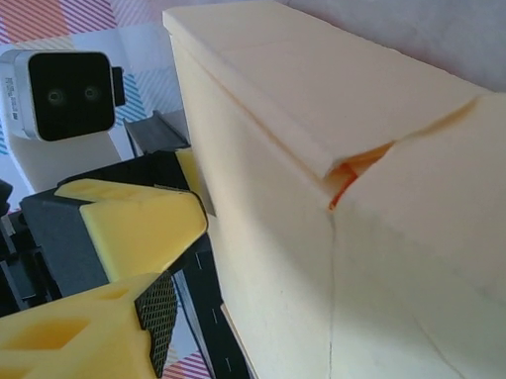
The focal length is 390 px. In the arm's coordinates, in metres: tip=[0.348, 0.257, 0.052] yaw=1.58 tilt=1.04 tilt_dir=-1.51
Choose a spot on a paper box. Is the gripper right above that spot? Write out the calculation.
Paper box: at (420, 227)
Spot straight below the gripper: (426, 235)
Offset right in the picture ≈ 0.027 m
Offset up in the picture ≈ 0.039 m
Picture right, in the arm's axes = (cos(yaw), sin(yaw)) = (cos(1.58), sin(1.58)) = (-0.009, 1.000)
Picture up, in the arm's axes = (-sin(yaw), cos(yaw)) = (-1.000, -0.009)
Move = offset right × picture right + offset up × picture up = 0.027 × (-0.009, 1.000) + 0.039 × (-1.000, -0.009) = (-0.039, 0.027) m
Goal = tip + move = (0.348, 0.257) + (-0.039, 0.027) = (0.309, 0.284) m
Distance to move = √((-0.039)² + 0.027²) = 0.047 m
Lined up (within 0.02 m)? 0.047 ≥ 0.02, so no
